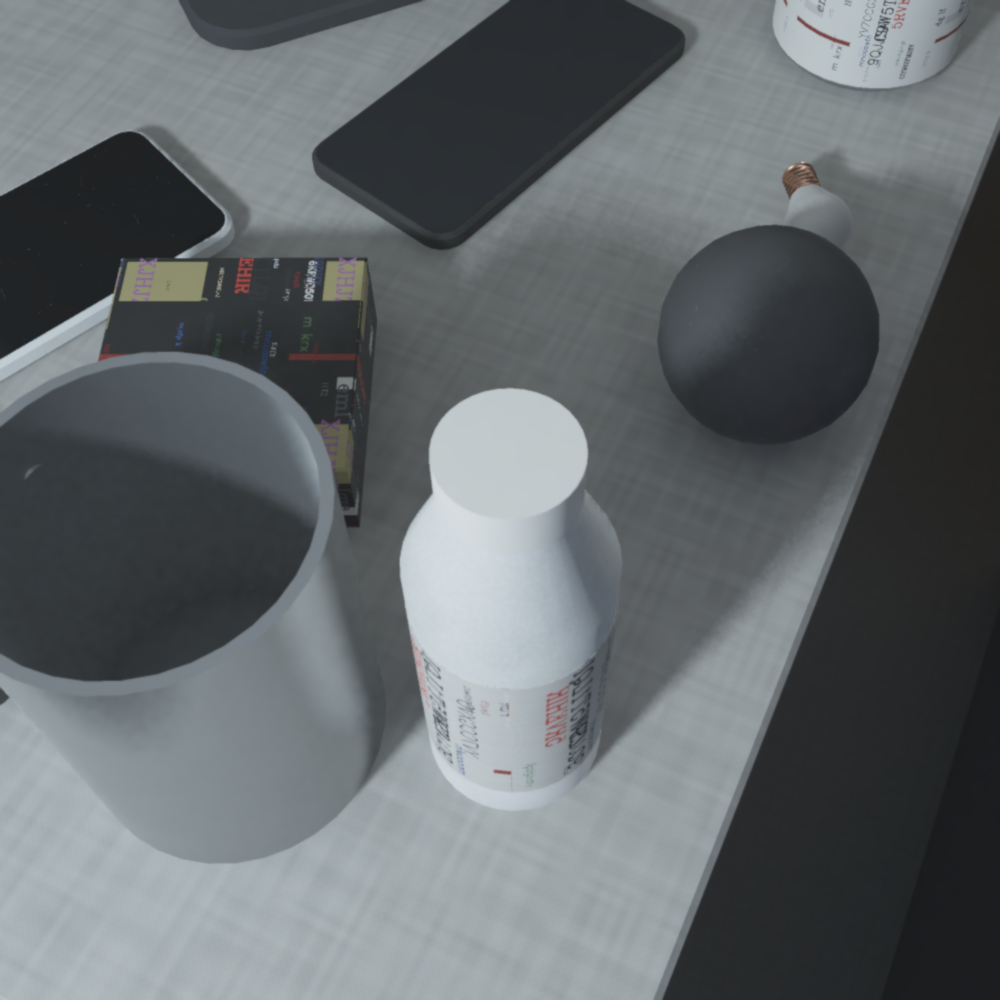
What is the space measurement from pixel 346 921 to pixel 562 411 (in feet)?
0.526

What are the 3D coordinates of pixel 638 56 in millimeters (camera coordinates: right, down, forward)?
(55, -176, 491)

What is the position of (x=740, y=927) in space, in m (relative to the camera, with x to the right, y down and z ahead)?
(0.202, 0.359, 1.043)

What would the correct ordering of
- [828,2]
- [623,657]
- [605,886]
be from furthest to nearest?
[828,2] > [623,657] > [605,886]

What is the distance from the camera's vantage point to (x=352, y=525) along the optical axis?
385mm

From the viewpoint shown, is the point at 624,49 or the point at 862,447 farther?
the point at 624,49

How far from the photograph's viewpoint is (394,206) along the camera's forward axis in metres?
0.450

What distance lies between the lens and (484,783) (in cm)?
32.3

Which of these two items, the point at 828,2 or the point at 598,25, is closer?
the point at 828,2

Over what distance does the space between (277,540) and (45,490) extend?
2.67 inches

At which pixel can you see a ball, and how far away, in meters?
(768, 334), 0.349 meters

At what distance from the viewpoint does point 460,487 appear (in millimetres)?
231

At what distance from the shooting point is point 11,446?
27.8 cm

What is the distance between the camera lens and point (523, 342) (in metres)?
0.425

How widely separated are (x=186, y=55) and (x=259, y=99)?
43 mm

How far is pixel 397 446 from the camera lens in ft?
1.323

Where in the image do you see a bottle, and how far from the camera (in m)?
(511,600), 0.248 m

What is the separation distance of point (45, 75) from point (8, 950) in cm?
34.7

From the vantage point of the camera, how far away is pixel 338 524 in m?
0.266
